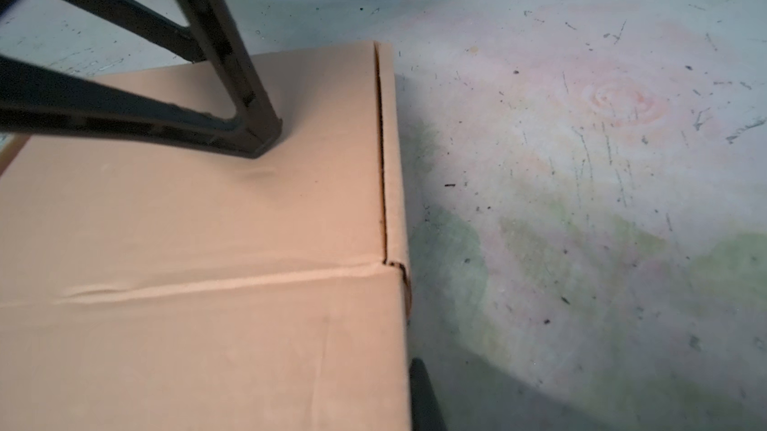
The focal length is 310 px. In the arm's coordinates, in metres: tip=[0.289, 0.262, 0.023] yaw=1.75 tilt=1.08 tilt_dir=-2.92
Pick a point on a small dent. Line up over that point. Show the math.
Small dent: pixel (261, 173)
Going straight down, the gripper lands at: (403, 379)
Error right in the image ≈ -0.044 m
Error up in the image ≈ 0.052 m
Image right, in the arm's axes = (cos(yaw), sin(yaw)) = (cos(1.75), sin(1.75)) = (-0.178, 0.984)
Image up, in the arm's axes = (-sin(yaw), cos(yaw)) = (-0.984, -0.178)
Move = error right × image right + error up × image up = -0.044 × (-0.178, 0.984) + 0.052 × (-0.984, -0.178) = (-0.043, -0.053) m
New position = tip + move = (0.289, 0.262) + (-0.043, -0.053) = (0.246, 0.209) m
Distance to move = √((-0.043)² + (-0.053)²) = 0.068 m
Already lined up (within 0.02 m)? 0.068 ≥ 0.02, so no
